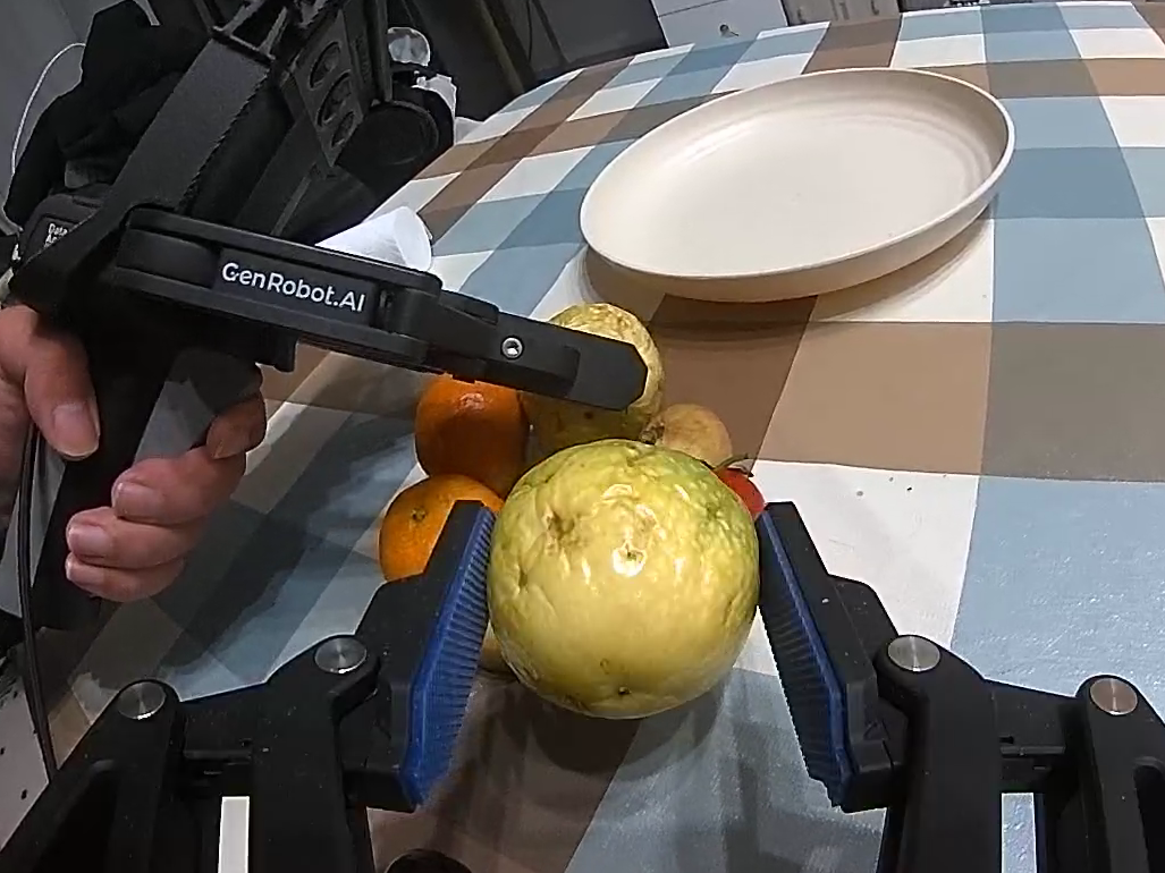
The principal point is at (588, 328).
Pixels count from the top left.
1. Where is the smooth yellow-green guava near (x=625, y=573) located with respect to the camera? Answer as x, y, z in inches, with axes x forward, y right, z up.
(3.9, 0.0, -1.3)
